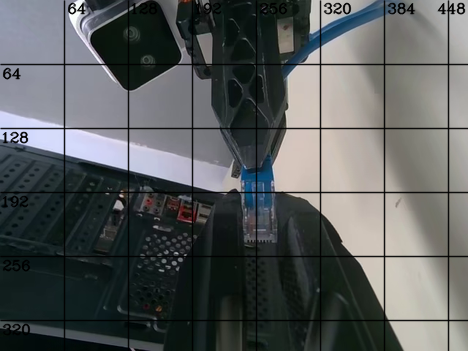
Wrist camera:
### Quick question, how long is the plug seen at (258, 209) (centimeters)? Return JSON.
{"value_cm": 2.3}

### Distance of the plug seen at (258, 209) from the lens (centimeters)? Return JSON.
{"value_cm": 8.9}

